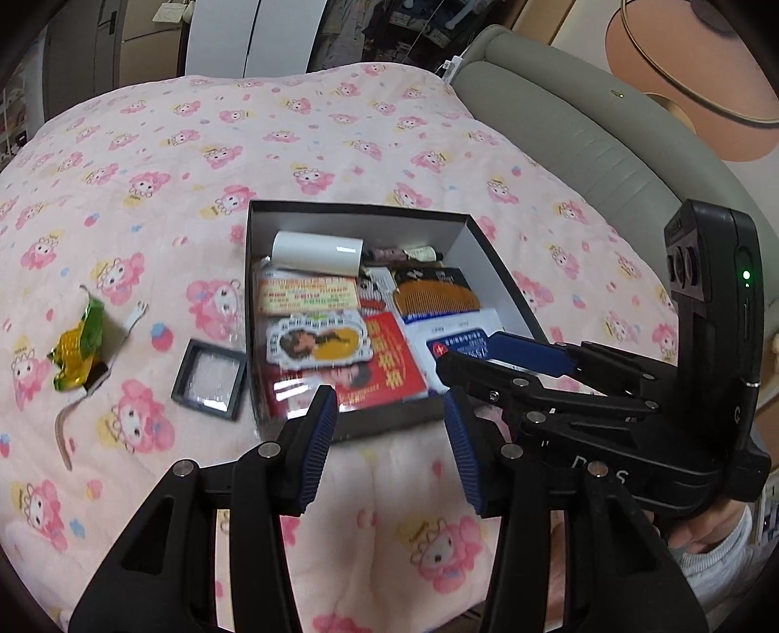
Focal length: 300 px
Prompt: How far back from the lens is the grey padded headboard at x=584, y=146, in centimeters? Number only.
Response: 64.2

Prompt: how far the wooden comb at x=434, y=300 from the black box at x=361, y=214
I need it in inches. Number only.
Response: 5.4

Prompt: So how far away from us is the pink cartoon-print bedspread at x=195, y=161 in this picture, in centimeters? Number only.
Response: 42.5

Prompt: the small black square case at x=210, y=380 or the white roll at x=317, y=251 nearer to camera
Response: small black square case

